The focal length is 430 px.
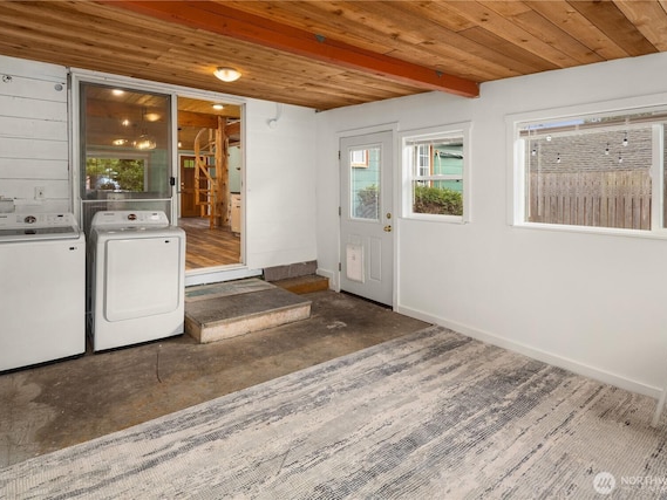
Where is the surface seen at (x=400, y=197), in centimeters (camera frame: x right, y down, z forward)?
(71, -56, 457)

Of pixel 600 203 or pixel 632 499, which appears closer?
pixel 632 499

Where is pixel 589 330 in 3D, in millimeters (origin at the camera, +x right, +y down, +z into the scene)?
(1886, 598, 3203)

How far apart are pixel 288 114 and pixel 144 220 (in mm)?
2287

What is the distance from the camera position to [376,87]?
4075 mm

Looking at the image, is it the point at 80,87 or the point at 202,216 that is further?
the point at 202,216

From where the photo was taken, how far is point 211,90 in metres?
4.44

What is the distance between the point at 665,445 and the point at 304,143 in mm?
4525

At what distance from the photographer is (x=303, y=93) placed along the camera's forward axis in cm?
450

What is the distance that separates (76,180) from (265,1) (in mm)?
2598

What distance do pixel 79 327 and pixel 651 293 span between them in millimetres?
4076

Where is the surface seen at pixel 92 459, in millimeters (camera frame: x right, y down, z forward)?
(-1209, 1051, 2125)

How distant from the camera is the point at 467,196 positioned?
3.92 m

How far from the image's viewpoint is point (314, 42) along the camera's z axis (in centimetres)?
261

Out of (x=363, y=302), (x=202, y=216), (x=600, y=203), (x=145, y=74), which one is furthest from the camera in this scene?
(x=202, y=216)

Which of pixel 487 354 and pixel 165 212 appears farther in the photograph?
pixel 165 212

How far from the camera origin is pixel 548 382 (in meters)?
3.10

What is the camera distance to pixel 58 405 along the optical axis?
2.64m

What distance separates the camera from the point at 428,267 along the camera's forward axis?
4350mm

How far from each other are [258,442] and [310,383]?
2.45 feet

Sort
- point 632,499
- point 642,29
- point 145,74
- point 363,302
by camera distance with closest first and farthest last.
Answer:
point 632,499 → point 642,29 → point 145,74 → point 363,302

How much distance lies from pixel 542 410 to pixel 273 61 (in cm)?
311

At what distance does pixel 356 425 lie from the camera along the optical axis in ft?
8.14
